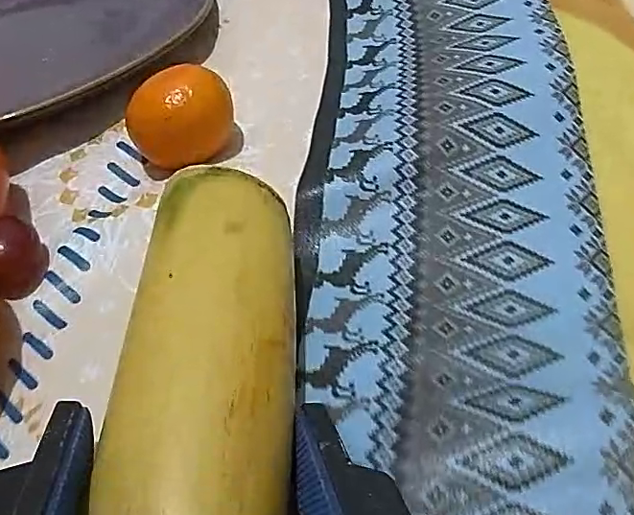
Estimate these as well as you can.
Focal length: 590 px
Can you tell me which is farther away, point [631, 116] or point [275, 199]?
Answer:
Point [631, 116].
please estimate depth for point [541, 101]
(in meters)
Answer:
0.177 m.
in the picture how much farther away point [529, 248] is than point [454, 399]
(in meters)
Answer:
0.024 m.
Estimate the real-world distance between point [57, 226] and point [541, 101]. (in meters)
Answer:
0.160 m.
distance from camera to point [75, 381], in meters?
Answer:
0.135 m.
